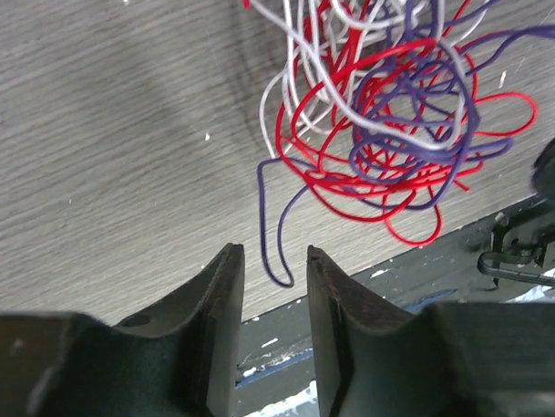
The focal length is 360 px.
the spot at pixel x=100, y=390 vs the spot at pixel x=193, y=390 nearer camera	the spot at pixel x=100, y=390
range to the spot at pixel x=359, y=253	232 mm
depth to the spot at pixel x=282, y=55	154 mm
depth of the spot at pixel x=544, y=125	214 mm
